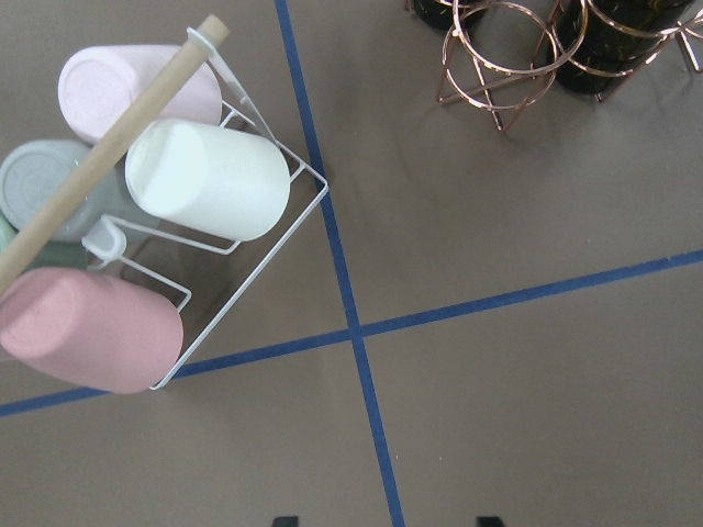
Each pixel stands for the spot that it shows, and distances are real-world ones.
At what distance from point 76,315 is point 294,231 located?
7.73 inches

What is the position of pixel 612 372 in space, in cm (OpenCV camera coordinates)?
(21.3, 8.7, 41.8)

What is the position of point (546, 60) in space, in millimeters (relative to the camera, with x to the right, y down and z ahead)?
(165, -175, 433)

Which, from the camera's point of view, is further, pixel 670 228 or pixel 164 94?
pixel 670 228

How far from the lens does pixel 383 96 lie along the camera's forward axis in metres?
0.445

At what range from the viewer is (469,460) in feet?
1.369

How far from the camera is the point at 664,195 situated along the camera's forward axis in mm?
428

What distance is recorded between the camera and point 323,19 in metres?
0.453

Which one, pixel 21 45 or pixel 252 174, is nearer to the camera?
pixel 252 174

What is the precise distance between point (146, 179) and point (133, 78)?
56mm

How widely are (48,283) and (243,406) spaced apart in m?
0.197

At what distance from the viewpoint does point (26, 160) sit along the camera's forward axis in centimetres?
28.3

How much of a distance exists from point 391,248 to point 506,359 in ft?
0.435

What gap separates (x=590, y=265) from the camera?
42.6cm

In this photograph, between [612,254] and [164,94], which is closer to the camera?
[164,94]

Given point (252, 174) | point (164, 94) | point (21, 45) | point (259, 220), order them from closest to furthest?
1. point (164, 94)
2. point (252, 174)
3. point (259, 220)
4. point (21, 45)

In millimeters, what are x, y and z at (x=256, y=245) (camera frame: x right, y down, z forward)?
(-82, -18, 438)

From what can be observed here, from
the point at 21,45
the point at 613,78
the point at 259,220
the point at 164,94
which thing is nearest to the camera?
the point at 164,94

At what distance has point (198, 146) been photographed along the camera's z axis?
0.922 feet

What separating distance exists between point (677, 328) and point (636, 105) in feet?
0.626

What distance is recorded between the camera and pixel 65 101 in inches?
11.23

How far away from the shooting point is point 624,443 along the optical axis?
0.413m

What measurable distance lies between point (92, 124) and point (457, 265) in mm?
286
